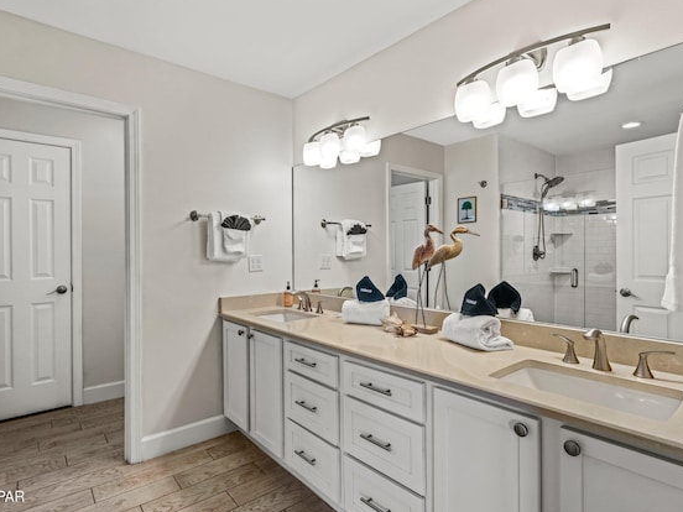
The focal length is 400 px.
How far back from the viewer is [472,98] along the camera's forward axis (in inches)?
70.5

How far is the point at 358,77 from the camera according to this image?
2496mm

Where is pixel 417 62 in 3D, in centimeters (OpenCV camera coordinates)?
(41, -104, 214)

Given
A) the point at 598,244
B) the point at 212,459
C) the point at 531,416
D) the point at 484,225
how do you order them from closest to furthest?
1. the point at 531,416
2. the point at 598,244
3. the point at 484,225
4. the point at 212,459

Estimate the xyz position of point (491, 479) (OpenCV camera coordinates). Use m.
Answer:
(0.45, 0.67, 1.20)

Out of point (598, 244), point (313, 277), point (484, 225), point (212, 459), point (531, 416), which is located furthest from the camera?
point (313, 277)

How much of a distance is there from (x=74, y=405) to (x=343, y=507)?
102 inches

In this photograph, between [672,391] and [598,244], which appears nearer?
[672,391]

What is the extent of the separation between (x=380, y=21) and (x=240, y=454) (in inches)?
102

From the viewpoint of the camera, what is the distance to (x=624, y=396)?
126cm

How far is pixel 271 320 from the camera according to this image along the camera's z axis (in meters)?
2.42

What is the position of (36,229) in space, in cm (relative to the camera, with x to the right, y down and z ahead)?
(-233, -20, 298)

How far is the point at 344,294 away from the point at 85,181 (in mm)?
2356

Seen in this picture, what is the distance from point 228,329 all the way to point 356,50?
190cm

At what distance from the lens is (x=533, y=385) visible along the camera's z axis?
1.46m

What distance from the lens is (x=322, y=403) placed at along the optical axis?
1.81 m

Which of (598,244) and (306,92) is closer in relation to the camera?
(598,244)

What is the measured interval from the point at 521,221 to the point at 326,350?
102 cm

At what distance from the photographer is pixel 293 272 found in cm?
300

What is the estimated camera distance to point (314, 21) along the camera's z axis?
2.05 metres

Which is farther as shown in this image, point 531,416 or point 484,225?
point 484,225

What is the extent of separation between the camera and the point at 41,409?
3.00 metres

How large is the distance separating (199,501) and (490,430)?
1551mm
